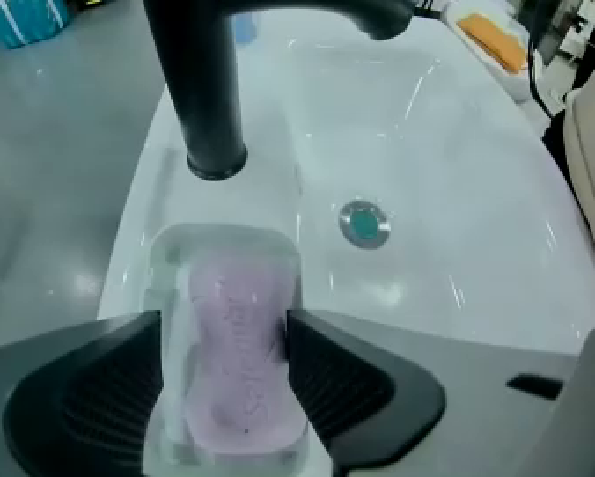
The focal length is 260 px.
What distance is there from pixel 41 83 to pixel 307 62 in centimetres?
156.9

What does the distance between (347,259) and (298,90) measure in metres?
0.191

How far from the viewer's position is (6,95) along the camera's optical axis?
0.757m

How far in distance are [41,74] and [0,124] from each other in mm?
412

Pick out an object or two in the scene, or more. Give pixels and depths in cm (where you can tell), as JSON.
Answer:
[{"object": "clear dish", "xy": [169, 266]}, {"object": "white sink basin", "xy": [467, 162], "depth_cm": 28.2}, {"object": "black faucet", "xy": [199, 4], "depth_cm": 7.5}]

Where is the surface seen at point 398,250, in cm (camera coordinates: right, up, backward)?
(11.1, -1.5, -29.8)

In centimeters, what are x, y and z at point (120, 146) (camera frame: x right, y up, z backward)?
(-61.8, 31.0, -76.0)

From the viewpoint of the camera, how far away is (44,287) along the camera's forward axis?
1.761 ft

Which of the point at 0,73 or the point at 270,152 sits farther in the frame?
the point at 0,73

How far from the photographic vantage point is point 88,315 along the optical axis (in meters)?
0.544

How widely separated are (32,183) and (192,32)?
104.2 cm

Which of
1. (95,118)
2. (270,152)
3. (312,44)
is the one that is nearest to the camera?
(270,152)

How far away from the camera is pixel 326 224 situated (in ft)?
0.984

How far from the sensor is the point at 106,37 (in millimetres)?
1037

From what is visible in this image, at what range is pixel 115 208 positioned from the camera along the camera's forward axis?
67.0cm

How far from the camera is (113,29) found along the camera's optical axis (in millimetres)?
1088

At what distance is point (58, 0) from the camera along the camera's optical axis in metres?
0.900
